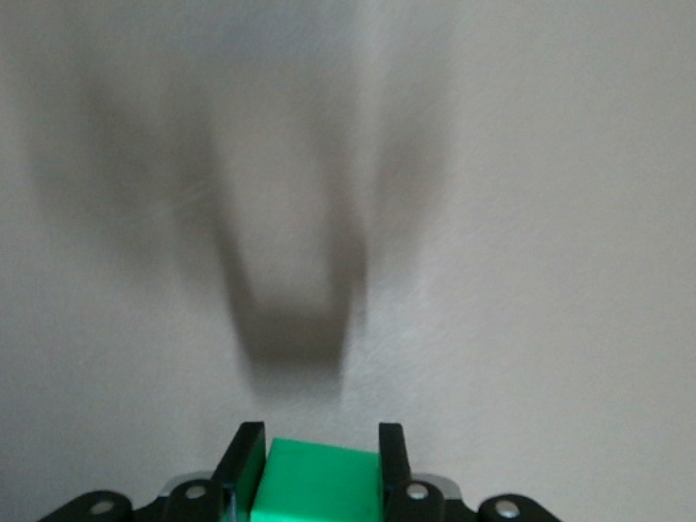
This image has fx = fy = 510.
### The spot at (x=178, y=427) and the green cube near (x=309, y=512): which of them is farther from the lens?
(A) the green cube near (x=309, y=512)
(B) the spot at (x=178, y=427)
(B)

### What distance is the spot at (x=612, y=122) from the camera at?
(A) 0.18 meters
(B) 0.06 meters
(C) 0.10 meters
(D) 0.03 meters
(A)

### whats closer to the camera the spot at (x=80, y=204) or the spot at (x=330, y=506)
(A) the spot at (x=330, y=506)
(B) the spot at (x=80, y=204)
(A)

